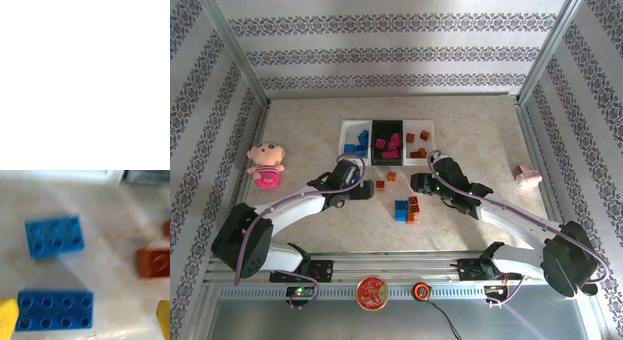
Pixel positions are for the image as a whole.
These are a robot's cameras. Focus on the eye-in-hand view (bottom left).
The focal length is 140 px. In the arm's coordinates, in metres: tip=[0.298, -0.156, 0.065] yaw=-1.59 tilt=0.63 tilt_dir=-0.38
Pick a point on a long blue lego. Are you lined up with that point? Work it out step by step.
Long blue lego: pixel (54, 311)
Going straight down, the gripper lands at: (80, 301)
Error right in the image ~ -0.021 m
Error up in the image ~ -0.007 m
Image right, in the arm's axes = (cos(yaw), sin(yaw)) = (cos(-1.59), sin(-1.59)) = (-0.019, -1.000)
Image up, in the arm's axes = (-sin(yaw), cos(yaw)) = (1.000, -0.019)
Move = error right * image right + error up * image up = -0.021 * (-0.019, -1.000) + (-0.007) * (1.000, -0.019) = (-0.007, 0.021) m
New position = tip + move = (0.298, -0.156) + (-0.007, 0.021) = (0.291, -0.135) m
Length of the move = sqrt((-0.007)**2 + 0.021**2) = 0.022 m
Lined up (within 0.02 m)? 0.022 >= 0.02, so no
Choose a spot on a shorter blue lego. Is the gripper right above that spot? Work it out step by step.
Shorter blue lego: pixel (53, 236)
Going straight down, the gripper lands at: (80, 301)
Error right in the image ~ -0.023 m
Error up in the image ~ 0.054 m
Image right, in the arm's axes = (cos(yaw), sin(yaw)) = (cos(-1.59), sin(-1.59)) = (-0.019, -1.000)
Image up, in the arm's axes = (-sin(yaw), cos(yaw)) = (1.000, -0.019)
Move = error right * image right + error up * image up = -0.023 * (-0.019, -1.000) + 0.054 * (1.000, -0.019) = (0.054, 0.022) m
New position = tip + move = (0.298, -0.156) + (0.054, 0.022) = (0.352, -0.134) m
Length of the move = sqrt(0.054**2 + 0.022**2) = 0.058 m
Lined up (within 0.02 m)? 0.058 >= 0.02, so no
